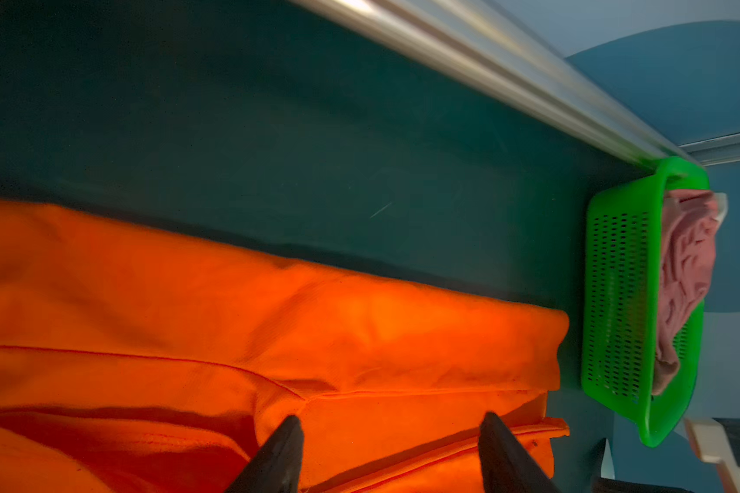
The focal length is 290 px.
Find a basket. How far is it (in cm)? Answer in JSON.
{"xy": [626, 209], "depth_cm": 39.8}
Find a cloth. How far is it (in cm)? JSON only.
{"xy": [156, 343], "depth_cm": 16.4}
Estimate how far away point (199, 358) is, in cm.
17.7
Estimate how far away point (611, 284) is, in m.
0.415
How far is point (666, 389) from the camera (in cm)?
49.8
